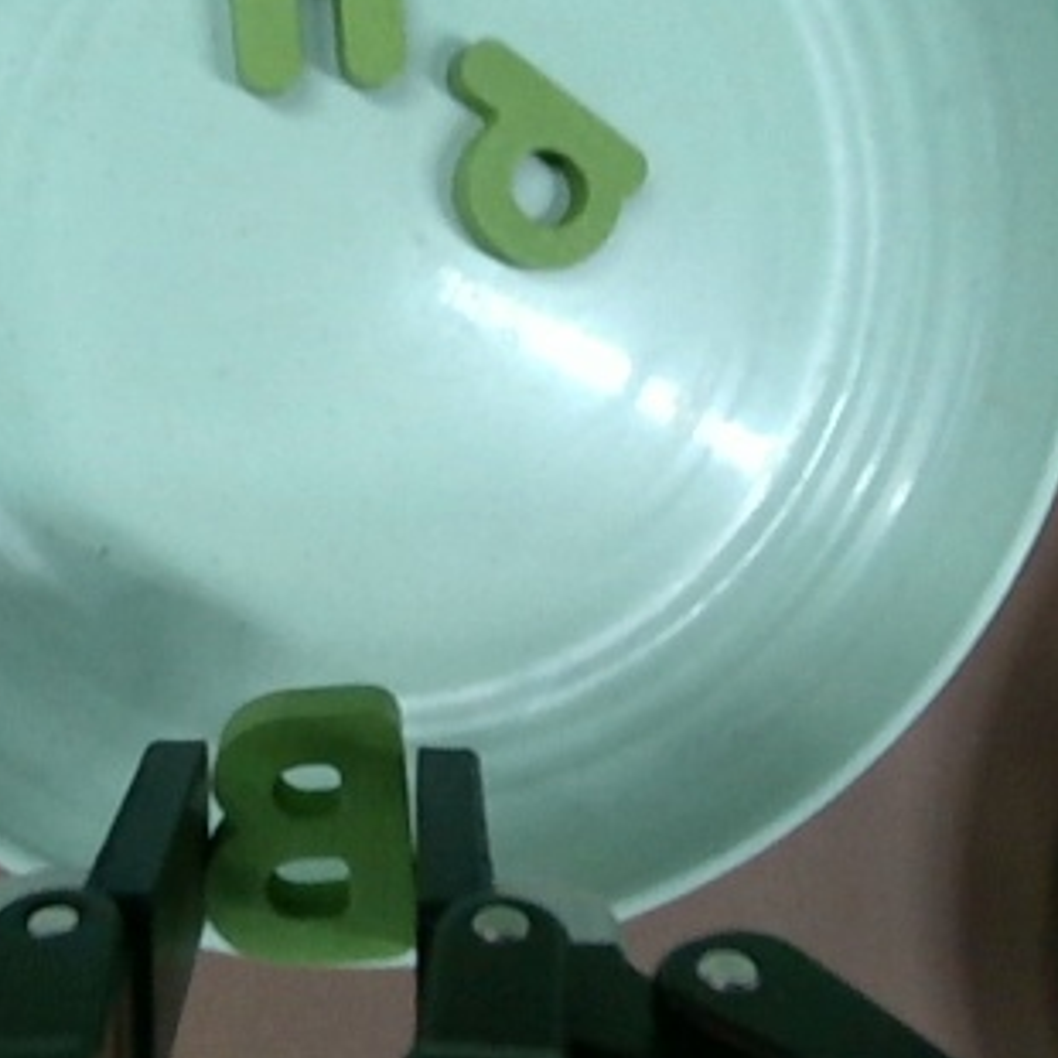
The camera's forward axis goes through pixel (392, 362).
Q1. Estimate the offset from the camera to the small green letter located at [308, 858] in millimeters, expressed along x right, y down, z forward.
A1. (-9, 55, 145)

